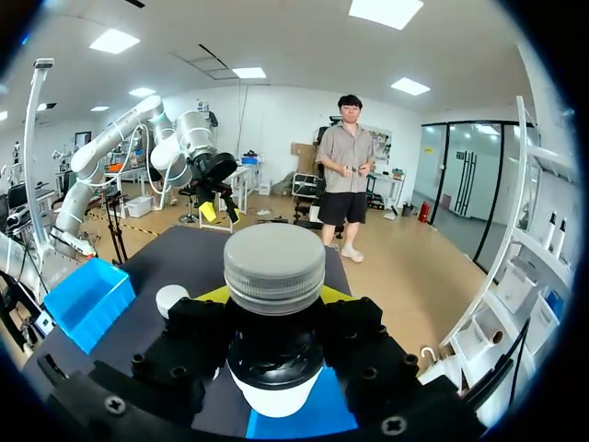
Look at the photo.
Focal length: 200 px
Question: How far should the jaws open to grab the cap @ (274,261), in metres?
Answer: 0.043 m

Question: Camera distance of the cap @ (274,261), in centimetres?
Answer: 7.6 cm

